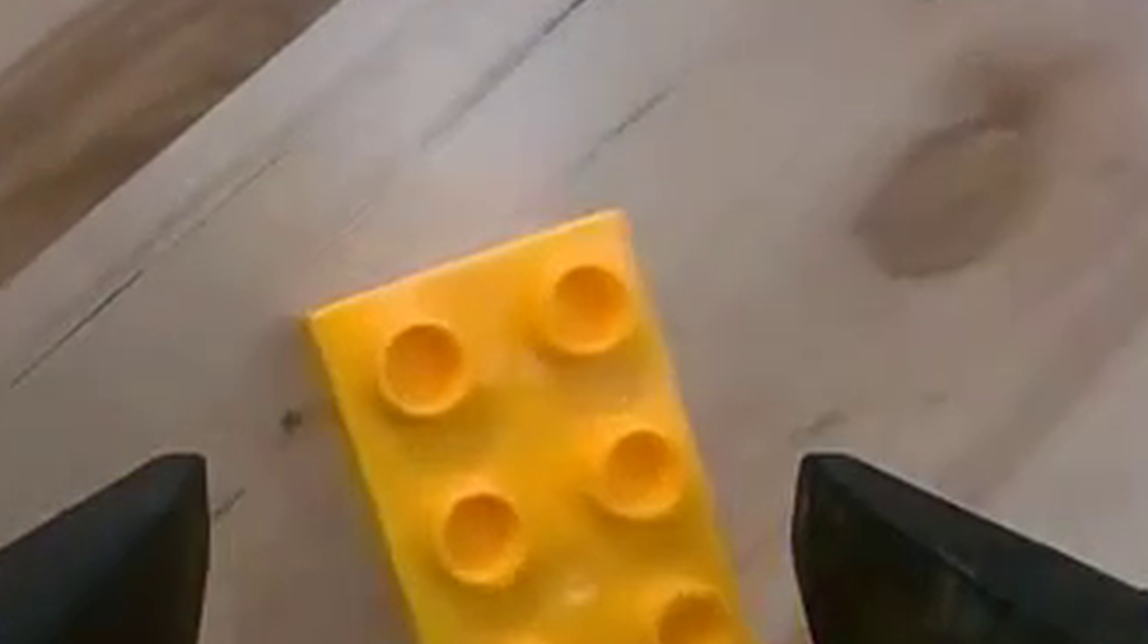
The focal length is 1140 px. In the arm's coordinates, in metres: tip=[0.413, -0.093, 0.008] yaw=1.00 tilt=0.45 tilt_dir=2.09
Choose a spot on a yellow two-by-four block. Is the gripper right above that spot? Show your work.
Yellow two-by-four block: at (561, 565)
Where the gripper would land: (514, 512)
Error right in the image ≈ 0.004 m
Error up in the image ≈ -0.005 m
Image right, in the arm's axes = (cos(yaw), sin(yaw)) = (cos(1.00), sin(1.00)) = (0.540, 0.841)
Image up, in the arm's axes = (-sin(yaw), cos(yaw)) = (-0.841, 0.540)
Move = error right * image right + error up * image up = 0.004 * (0.540, 0.841) + (-0.005) * (-0.841, 0.540) = (0.006, 0.001) m
New position = tip + move = (0.413, -0.093) + (0.006, 0.001) = (0.419, -0.092) m
Distance to move = sqrt(0.006^2 + 0.001^2) = 0.006 m
Lined up (within 0.02 m)? 0.006 < 0.02, so yes
